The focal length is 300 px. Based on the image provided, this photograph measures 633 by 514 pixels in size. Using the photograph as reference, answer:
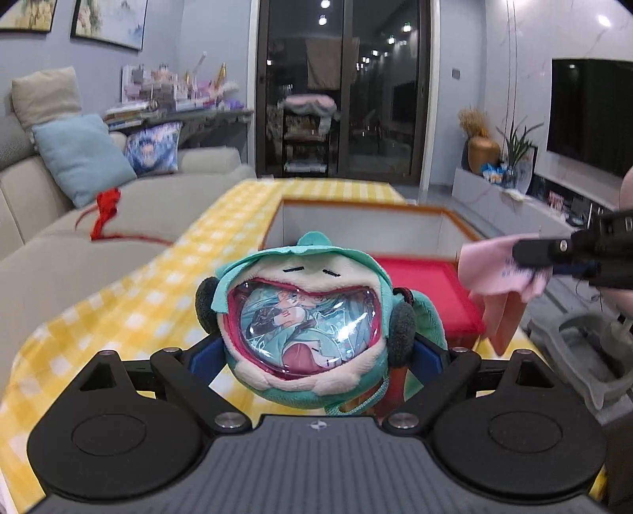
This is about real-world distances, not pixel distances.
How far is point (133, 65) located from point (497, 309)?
2249 millimetres

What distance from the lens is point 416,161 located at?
2.699 metres

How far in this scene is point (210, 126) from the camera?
172.0cm

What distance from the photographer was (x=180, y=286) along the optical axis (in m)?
0.420

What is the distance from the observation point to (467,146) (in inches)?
88.54

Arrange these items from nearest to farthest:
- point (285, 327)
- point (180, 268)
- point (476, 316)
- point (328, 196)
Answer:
point (285, 327) < point (476, 316) < point (180, 268) < point (328, 196)

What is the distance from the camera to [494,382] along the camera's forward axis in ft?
0.256

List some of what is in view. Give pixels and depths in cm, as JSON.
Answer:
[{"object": "yellow checked tabletop", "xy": [130, 305], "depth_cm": 36.9}, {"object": "open orange cardboard box", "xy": [368, 222], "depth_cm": 48.9}]

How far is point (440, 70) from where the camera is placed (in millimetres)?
2150

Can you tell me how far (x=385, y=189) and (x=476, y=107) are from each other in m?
2.152

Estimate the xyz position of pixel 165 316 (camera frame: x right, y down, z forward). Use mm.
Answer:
(-204, 72, 355)

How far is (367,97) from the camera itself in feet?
8.024

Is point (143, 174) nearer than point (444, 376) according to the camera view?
No

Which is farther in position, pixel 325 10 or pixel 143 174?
pixel 325 10

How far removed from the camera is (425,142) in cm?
255.4

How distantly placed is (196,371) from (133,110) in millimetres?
1759

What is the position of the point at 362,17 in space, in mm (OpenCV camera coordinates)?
(417, -2294, 2016)

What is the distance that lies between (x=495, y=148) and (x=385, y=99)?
3.707ft
